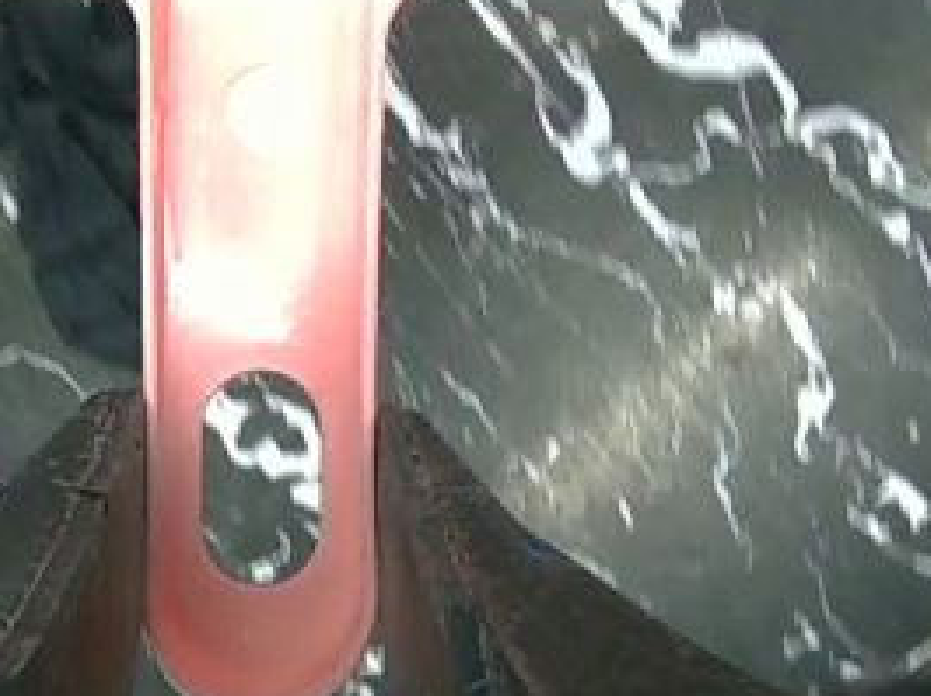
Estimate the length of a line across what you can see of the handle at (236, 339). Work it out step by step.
Actual size ~ 2.4 cm
Edges: (145, 339), (376, 339)
Apparent size = 376 - 145 = 231 px
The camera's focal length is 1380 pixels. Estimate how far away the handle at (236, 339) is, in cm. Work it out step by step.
Depth = focal length * actual size / apparent size = 1380 * 2.4 / 231 = 14.3 cm
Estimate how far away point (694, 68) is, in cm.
39.6
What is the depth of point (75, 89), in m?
0.390
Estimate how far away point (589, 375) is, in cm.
40.3
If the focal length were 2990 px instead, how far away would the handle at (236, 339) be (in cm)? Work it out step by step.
Depth = focal length * actual size / apparent size = 2990 * 2.4 / 231 = 31.1 cm
